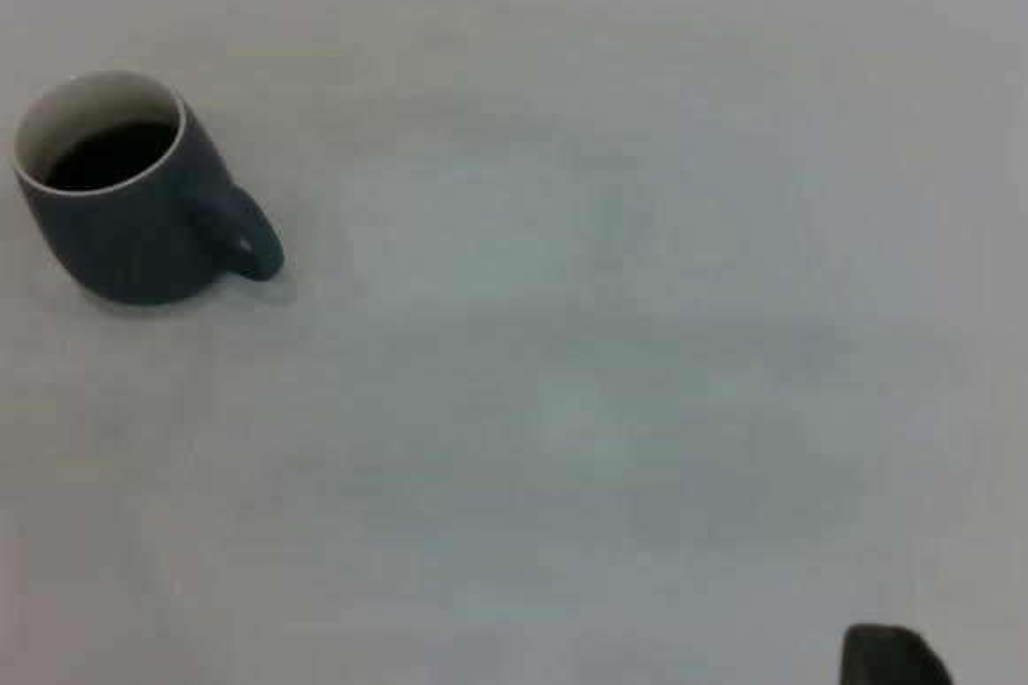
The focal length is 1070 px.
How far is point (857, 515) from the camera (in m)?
0.513
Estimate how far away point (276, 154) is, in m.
0.612
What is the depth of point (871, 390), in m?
0.547
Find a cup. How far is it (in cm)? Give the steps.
Position in the image: (130, 211)
Opposite edges: (57, 256), (214, 147)
Span in pixels = √((214 - 57)² + (256 - 147)²) = 191 px
True span ≈ 9.6 cm
Distance = focal length × true span / span in pixels = 1070 × 9.6 / 191 = 53.8 cm
